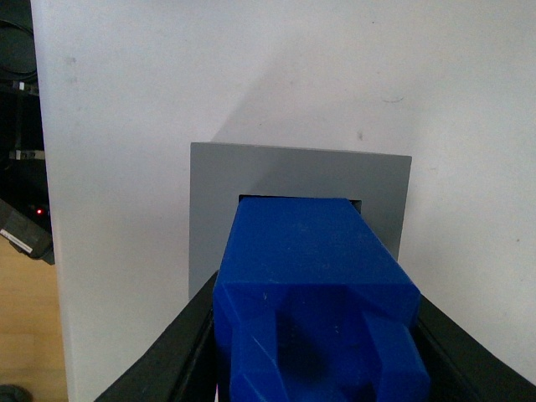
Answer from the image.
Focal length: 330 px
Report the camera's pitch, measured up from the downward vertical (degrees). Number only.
10
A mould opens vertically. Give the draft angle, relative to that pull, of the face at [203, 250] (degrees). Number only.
85
